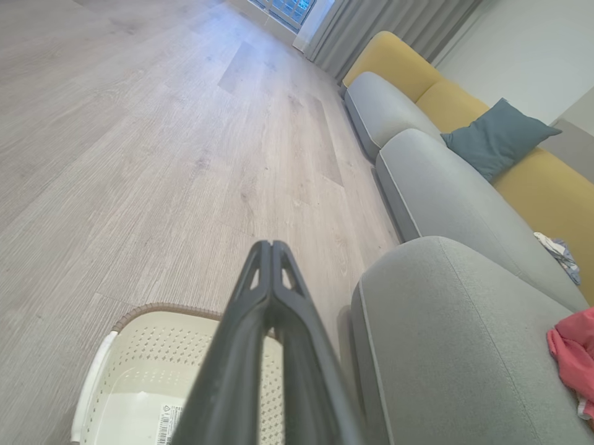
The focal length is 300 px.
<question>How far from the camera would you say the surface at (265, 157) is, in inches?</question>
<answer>48.2 inches.</answer>
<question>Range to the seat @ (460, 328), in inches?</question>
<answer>20.5 inches.</answer>
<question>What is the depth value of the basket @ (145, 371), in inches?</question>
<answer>18.3 inches.</answer>
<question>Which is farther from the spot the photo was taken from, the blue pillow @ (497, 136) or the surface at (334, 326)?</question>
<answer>The blue pillow @ (497, 136).</answer>
